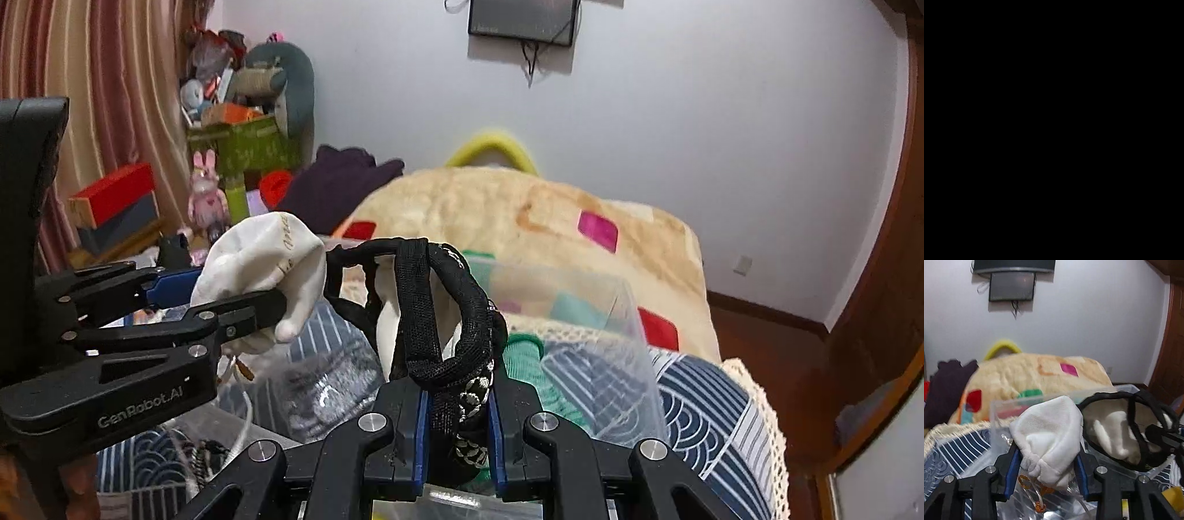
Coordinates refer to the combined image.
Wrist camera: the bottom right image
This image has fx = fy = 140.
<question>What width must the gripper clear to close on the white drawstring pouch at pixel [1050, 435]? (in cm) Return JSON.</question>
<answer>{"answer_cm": 4.1}</answer>
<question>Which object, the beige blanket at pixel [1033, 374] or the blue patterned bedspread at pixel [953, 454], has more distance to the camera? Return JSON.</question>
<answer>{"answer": "beige blanket"}</answer>
